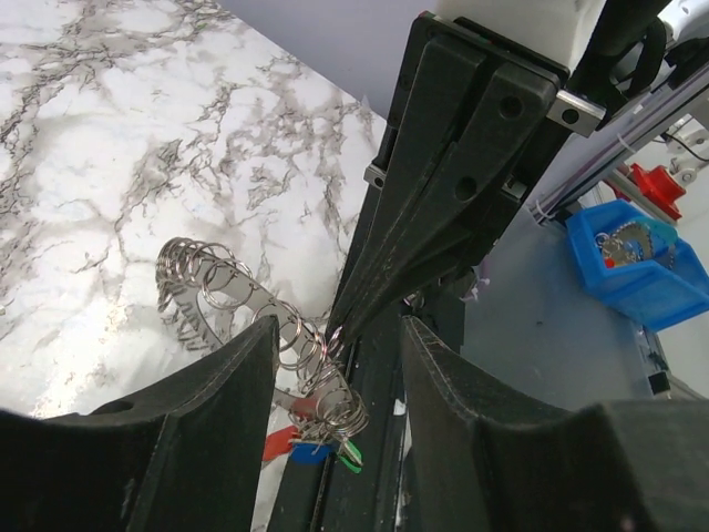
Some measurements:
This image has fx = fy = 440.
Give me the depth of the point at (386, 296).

The point at (386, 296) appears at a camera distance of 18.7 centimeters.

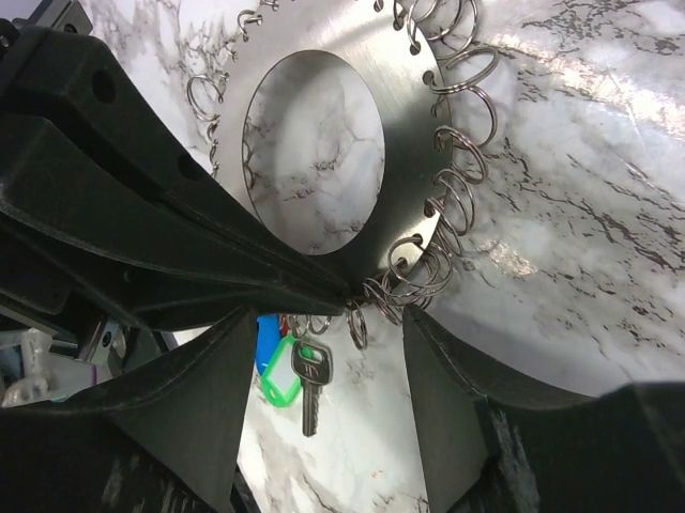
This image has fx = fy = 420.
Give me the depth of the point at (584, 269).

The point at (584, 269) appears at a camera distance of 11.9 centimeters.

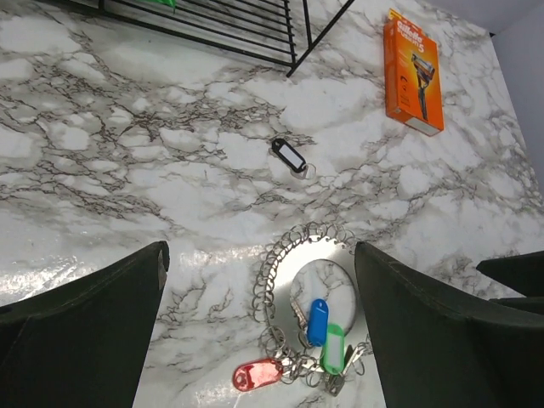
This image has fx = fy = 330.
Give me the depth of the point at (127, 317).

The point at (127, 317) appears at a camera distance of 11.0 centimeters.

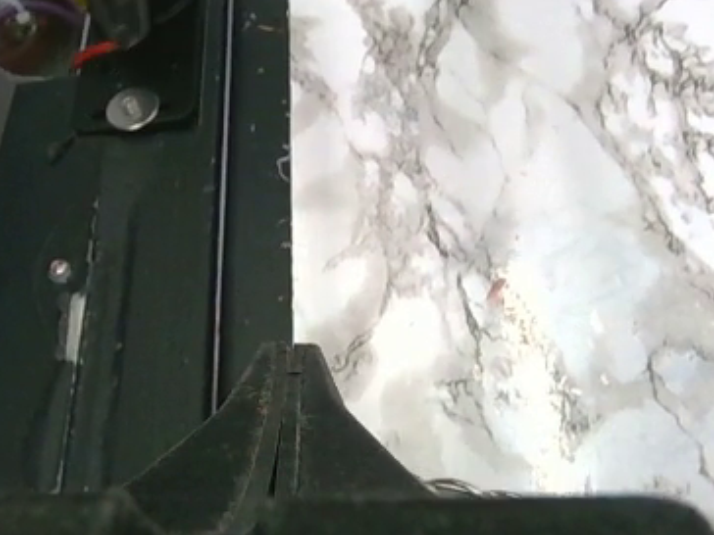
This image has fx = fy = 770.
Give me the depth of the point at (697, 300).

The point at (697, 300) appears at a camera distance of 32.9 centimeters.

